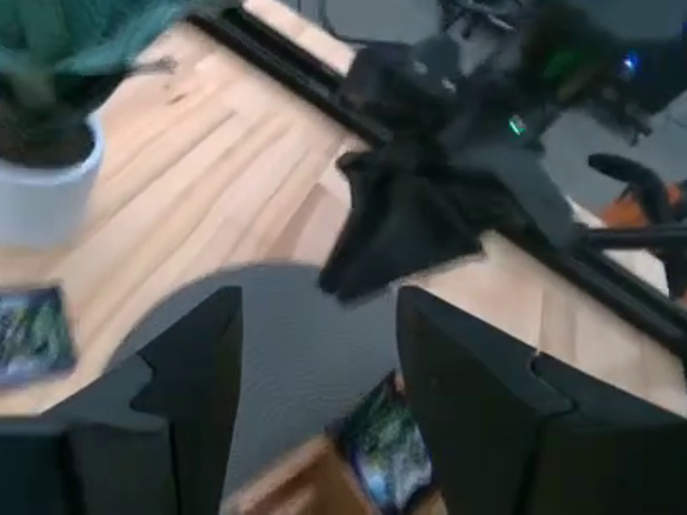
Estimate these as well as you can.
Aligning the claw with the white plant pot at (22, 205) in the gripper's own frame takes 170mm left and 53mm down.
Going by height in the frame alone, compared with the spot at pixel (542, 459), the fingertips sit higher.
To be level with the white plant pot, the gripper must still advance 227mm.
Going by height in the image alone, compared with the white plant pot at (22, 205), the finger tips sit lower.
